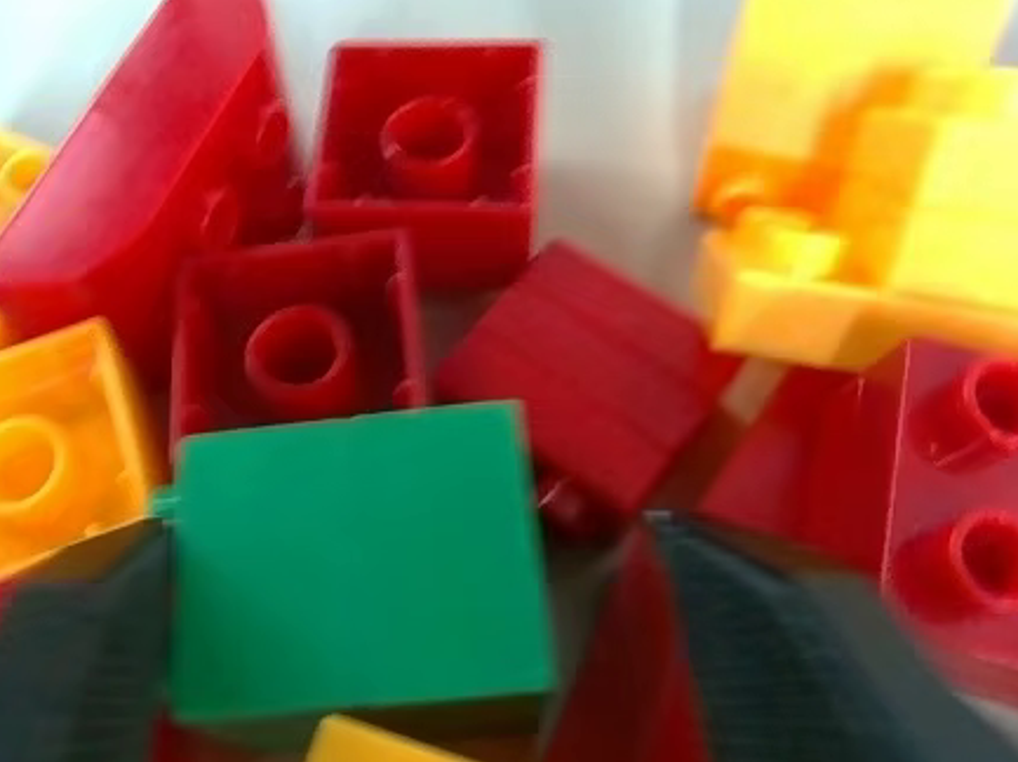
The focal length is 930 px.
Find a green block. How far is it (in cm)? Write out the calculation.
Location: (365, 565)
Edges: (176, 596), (542, 562)
Apparent span = sqrt((542 - 176)^2 + (596 - 562)^2) = 368 px
Real span ≈ 3.7 cm
Depth = focal length * real span / apparent span = 930 * 3.7 / 368 = 9.4 cm
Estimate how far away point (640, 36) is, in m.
0.146
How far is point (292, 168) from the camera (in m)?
0.131
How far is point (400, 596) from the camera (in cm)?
9.2
